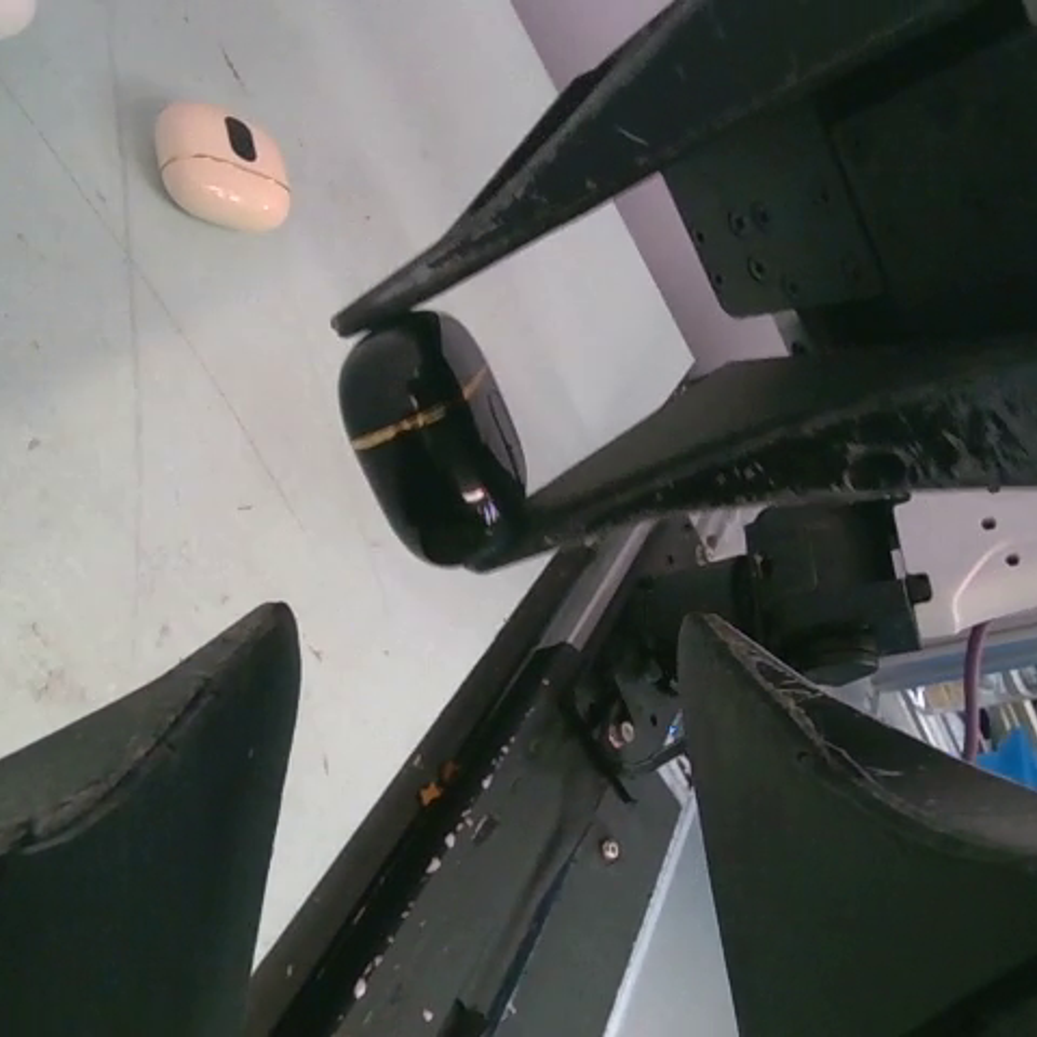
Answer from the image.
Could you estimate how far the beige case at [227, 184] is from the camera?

34 centimetres.

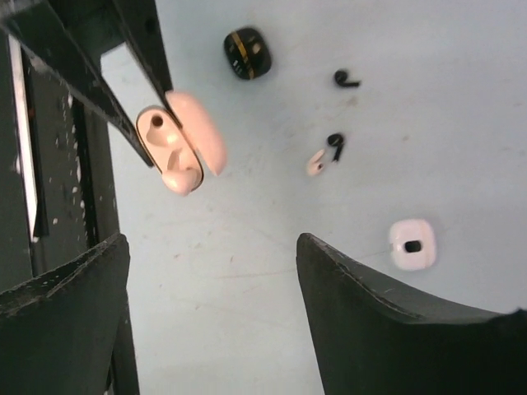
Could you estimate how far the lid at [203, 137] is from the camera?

19 centimetres.

